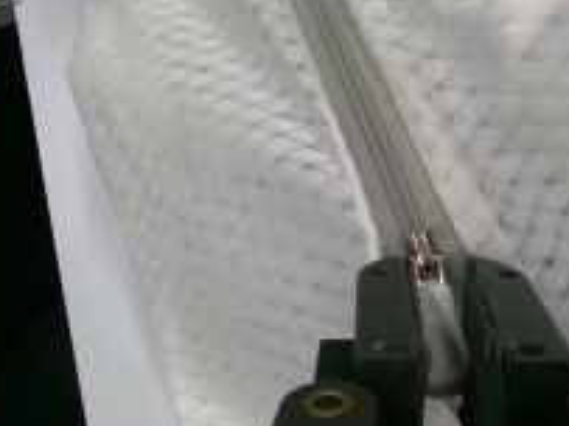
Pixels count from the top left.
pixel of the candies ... Not in frame
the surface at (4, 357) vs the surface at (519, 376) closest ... The surface at (519, 376)
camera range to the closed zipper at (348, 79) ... 13.7cm
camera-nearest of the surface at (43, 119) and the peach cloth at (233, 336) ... Not visible
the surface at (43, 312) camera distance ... 32.9cm
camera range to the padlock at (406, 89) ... Not in the image
